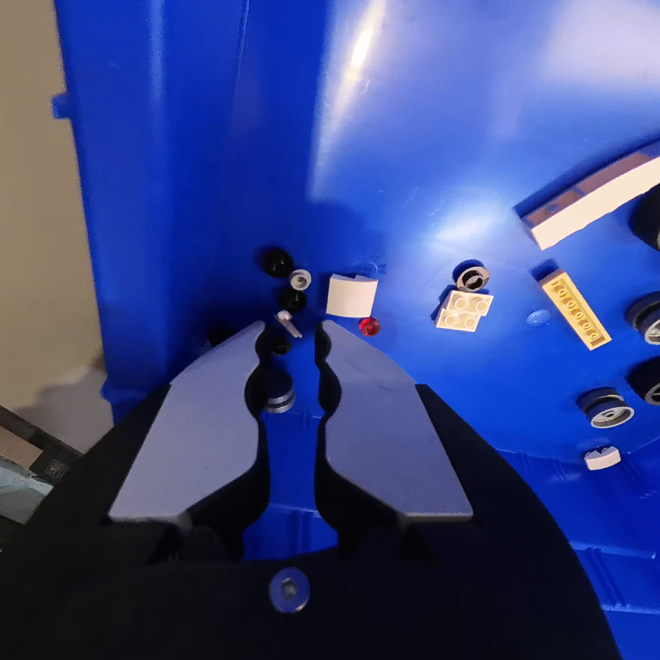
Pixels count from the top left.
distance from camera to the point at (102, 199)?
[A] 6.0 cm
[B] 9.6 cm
A
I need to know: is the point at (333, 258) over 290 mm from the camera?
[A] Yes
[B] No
B
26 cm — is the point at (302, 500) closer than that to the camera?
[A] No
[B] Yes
B
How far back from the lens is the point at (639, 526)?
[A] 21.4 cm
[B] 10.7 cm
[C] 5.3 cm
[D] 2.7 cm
A
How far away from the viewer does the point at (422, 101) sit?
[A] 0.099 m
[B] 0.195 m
A
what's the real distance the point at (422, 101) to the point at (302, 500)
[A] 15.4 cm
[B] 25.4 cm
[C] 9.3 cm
A
